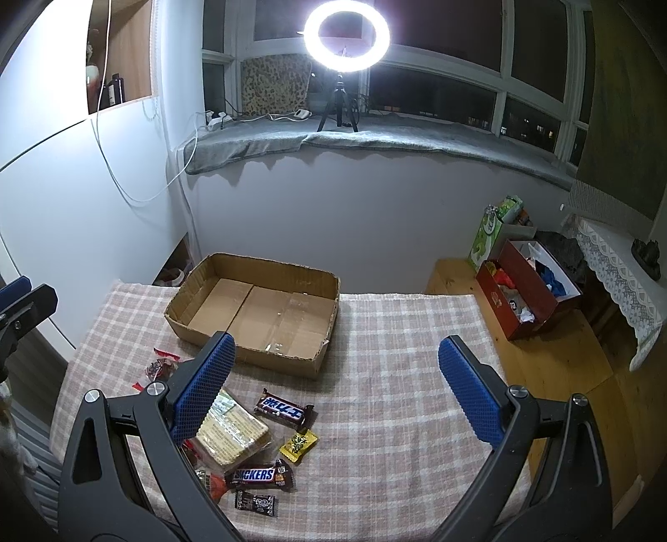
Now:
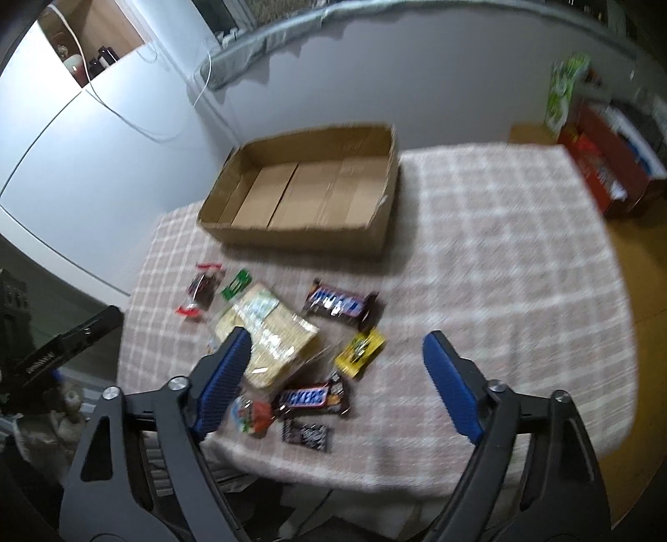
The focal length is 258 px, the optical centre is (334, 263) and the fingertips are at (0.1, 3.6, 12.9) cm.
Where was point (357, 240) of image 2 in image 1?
[301, 366]
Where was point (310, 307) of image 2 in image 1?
[260, 410]
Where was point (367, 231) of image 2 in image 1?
[311, 363]
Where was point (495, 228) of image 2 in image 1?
[405, 363]
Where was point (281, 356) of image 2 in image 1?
[242, 443]
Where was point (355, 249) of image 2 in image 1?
[298, 371]
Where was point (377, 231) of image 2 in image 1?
[317, 363]
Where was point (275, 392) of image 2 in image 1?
[232, 470]
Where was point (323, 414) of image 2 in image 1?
[269, 488]
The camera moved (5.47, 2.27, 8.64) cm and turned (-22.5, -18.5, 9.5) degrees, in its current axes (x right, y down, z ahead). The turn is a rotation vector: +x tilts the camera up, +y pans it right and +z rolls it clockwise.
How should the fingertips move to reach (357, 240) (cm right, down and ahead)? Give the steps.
In image 1: (301, 366)
Lens distortion: small
Corrected for the turn = (301, 366) rotated by (22.5, 18.5, -9.5) degrees = (394, 257)
Parallax in x = 394 − 357 = 37 px
Pixels from centre = 394 − 334 = 60 px
Depth = (focal length × move right − pixels from centre × move ahead) ÷ parallax = (258 × 5.47 − 60 × 8.64) ÷ 37 = (1411.26 − 518.4) ÷ 37 = 892.86 ÷ 37 = 24.1 cm
Right of the camera = (x − centre x) × depth ÷ focal length = (357 − 334) × 24.1 ÷ 258 = 2.1 cm
Down from the camera = (y − centre y) × depth ÷ focal length = (240 − 263) × 24.1 ÷ 258 = -2.1 cm
Offset = (right, down, depth) − fingertips = (2.1, -2.1, 24.1) − (0.1, 3.6, 12.9) = (2.0, -5.7, 11.2) cm
Between the fingers? no
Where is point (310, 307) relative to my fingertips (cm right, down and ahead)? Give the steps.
In image 1: (260, 410)
Lens distortion: too large to triangulate
Depth ≈ 25.6 cm
Right of the camera = (x − centre x) × depth ÷ focal length = (310 − 334) × 25.6 ÷ 258 = -2.4 cm
Down from the camera = (y − centre y) × depth ÷ focal length = (307 − 263) × 25.6 ÷ 258 = 4.4 cm
Offset = (right, down, depth) − fingertips = (-2.4, 4.4, 25.6) − (0.1, 3.6, 12.9) = (-2.5, 0.8, 12.7) cm
Between the fingers? no
